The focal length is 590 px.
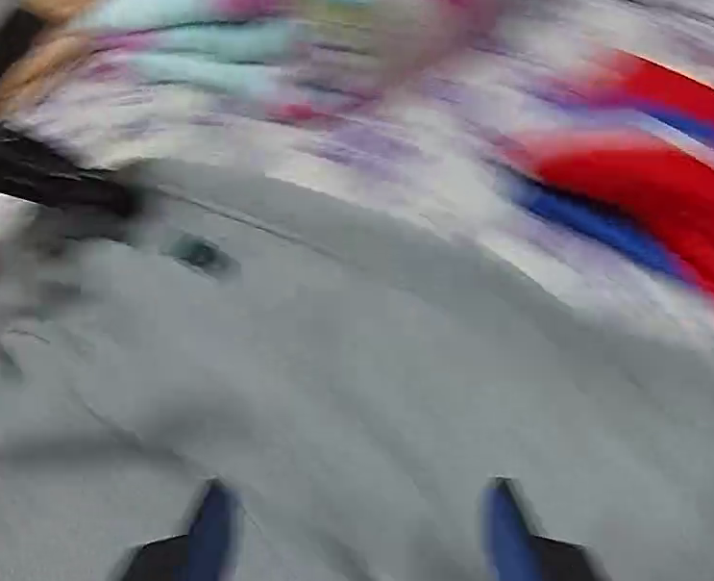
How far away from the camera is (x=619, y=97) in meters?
0.34

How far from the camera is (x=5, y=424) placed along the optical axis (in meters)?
0.25

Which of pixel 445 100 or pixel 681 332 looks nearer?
pixel 681 332

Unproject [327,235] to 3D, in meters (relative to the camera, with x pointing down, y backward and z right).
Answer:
(-0.032, -0.342, -0.017)

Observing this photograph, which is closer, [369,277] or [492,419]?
[492,419]

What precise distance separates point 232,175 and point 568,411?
0.26 metres

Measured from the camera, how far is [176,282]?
318 mm

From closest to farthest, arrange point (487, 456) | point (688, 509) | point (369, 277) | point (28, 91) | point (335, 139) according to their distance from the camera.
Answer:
point (688, 509)
point (487, 456)
point (369, 277)
point (335, 139)
point (28, 91)

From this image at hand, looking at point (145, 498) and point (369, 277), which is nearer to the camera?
point (145, 498)

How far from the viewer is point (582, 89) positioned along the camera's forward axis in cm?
37.7

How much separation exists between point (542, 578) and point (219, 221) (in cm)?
31.0

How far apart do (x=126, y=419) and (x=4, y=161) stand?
6.03 inches

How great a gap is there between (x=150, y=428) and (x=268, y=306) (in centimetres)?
9.0

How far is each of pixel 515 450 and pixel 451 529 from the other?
0.05 meters

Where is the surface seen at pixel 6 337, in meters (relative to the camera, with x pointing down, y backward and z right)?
(0.022, -0.292, -0.197)

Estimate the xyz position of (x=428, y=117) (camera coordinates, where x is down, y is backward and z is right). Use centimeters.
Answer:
(-12.3, -40.7, 5.0)

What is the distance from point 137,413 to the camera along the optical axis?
0.872ft

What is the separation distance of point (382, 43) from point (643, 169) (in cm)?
19.9

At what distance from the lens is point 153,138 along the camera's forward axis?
473mm

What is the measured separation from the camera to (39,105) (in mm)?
598

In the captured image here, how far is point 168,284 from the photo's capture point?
316mm

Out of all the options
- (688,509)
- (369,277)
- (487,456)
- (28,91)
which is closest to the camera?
(688,509)

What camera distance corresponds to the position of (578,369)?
0.25m
